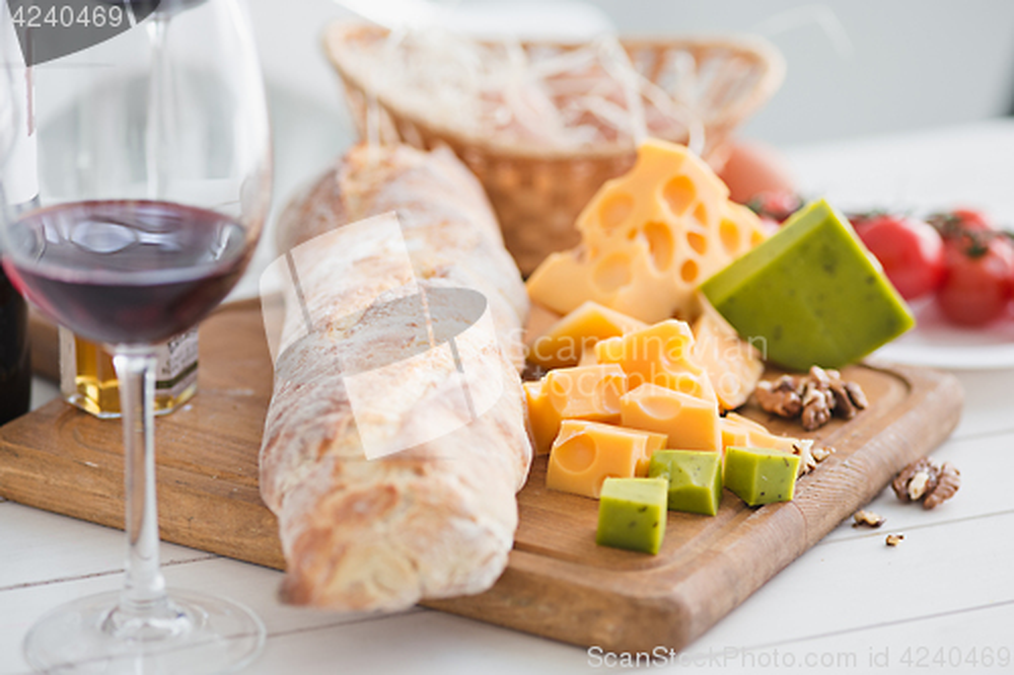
Width of the cheese with holes near 649,240 please. Report lengths in cm. Tell me briefly.
Answer:
Something like 10.4cm.
How wide should I open the fingers to get around the orange cheddar cube near 660,359, in cm? Tell me briefly.
Answer:
That'd be about 4.8cm.
Estimate the crusty bread's real width, not how big it looks in the image. Report lengths in cm. Tell me briefly.
Answer:
My estimate is 8.6cm.
i need the depth for the orange cheddar cube near 660,359
Report lengths in cm. Tell me briefly.
Answer:
It's about 64.4cm away.
how far away is the cheese with holes near 649,240 from the camera in this shot
Report lengths in cm. Tell me briefly.
Answer:
Around 75.8cm.
Depth-wise, which is further back, the crusty bread or the green cheese cube near 810,294? Tell me briefly.
Answer:
The green cheese cube sits farther back.
